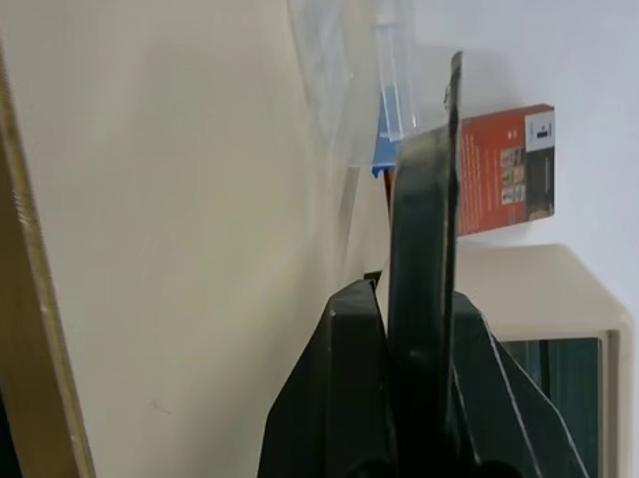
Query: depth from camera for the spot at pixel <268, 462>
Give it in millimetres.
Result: 61
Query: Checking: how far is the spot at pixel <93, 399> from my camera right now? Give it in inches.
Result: 3.9
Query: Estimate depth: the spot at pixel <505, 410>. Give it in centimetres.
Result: 6.1
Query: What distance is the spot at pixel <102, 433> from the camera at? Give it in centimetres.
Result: 10.2
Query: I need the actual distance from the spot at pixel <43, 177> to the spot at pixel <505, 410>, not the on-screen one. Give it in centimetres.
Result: 8.1
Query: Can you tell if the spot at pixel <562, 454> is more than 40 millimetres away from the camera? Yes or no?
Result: Yes
